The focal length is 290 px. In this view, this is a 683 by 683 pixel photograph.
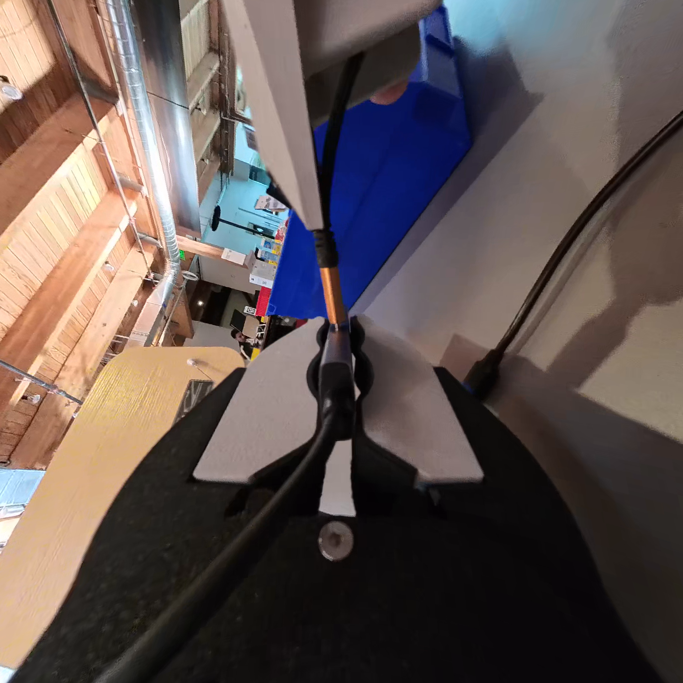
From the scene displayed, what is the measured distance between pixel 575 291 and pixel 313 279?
247 millimetres

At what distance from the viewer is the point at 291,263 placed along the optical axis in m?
0.291

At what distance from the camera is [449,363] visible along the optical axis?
159mm

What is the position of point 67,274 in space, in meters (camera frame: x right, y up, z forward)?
(-3.538, 0.861, 3.699)

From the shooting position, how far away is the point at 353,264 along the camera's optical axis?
0.967 ft

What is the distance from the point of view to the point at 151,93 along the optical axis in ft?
12.172

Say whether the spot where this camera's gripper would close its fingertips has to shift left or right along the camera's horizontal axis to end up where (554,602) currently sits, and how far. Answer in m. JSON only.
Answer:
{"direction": "right", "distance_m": 0.033}

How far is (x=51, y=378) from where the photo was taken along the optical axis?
4.145 meters

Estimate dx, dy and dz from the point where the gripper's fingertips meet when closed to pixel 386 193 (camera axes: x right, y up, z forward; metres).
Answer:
(0.036, 0.104, 0.077)

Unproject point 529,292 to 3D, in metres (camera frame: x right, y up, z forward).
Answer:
(0.074, 0.019, 0.113)

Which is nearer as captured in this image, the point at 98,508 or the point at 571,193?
the point at 571,193

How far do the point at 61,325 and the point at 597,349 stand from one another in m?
4.907

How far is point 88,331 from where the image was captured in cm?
461.9

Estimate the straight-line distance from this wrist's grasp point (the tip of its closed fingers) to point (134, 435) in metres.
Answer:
0.368

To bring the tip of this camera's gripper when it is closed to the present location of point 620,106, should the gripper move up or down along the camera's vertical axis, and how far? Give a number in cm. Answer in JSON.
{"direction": "up", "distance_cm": 7.5}

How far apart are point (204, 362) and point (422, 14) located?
16.14 inches

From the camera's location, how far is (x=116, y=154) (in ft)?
13.535

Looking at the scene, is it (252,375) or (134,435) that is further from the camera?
(134,435)

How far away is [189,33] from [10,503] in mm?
7126

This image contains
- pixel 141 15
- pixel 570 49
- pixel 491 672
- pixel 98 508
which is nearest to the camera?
pixel 491 672

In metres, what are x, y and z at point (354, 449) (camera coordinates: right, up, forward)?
(0.003, -0.028, 0.075)

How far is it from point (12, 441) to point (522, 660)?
5.792m

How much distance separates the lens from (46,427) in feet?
13.021

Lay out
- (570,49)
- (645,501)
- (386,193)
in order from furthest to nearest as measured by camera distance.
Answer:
(386,193) > (570,49) > (645,501)

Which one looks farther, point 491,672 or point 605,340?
point 605,340

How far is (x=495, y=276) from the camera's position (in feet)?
0.465
